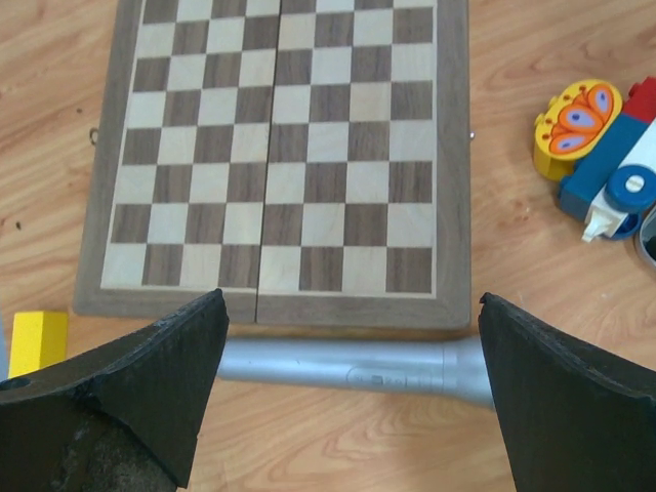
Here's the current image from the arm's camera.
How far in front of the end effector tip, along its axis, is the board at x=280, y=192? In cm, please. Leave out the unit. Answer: 15.1
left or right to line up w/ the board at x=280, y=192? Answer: left
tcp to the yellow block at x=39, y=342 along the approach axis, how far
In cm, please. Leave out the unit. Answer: 6.9
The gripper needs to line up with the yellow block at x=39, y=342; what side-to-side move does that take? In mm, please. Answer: left by 232
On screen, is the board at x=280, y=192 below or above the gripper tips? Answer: above
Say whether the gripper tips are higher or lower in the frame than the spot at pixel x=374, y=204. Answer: lower
